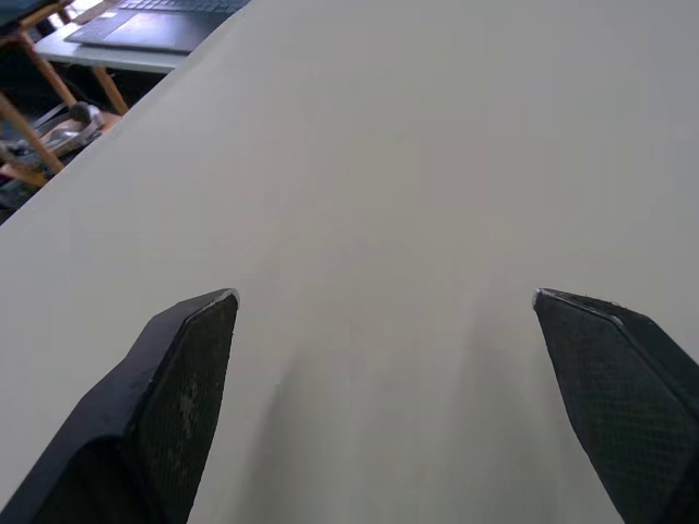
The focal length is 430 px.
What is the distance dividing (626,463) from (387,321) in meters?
0.074

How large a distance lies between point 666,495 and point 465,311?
72 millimetres

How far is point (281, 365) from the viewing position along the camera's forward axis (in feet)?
0.423

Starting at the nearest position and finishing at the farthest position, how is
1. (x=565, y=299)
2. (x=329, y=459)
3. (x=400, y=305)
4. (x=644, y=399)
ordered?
(x=644, y=399) → (x=565, y=299) → (x=329, y=459) → (x=400, y=305)

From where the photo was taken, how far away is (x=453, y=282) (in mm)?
137

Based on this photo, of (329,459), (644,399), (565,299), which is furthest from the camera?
(329,459)

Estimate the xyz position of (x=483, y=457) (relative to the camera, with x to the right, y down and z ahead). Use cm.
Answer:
(3.2, 4.6, 10.1)

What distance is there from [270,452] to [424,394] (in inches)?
1.72

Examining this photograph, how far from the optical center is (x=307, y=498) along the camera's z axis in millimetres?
105

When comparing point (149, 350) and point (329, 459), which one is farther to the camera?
point (329, 459)

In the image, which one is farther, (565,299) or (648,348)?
(565,299)

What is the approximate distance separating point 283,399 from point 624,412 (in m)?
0.084

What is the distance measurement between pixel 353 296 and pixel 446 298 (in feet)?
0.097

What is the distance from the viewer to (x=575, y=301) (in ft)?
0.276

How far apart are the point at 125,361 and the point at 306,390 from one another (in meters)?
0.065

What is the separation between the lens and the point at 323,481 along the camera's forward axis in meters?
0.107

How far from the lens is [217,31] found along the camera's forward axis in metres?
0.322

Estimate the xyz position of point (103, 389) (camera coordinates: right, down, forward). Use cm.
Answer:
(-3.5, 1.8, 6.1)

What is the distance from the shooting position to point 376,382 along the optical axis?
12.2 cm

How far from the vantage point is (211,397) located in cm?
8.2

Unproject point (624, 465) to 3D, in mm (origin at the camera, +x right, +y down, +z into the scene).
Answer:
(45, 33, 69)

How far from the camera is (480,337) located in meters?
0.123

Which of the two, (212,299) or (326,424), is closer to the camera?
(212,299)
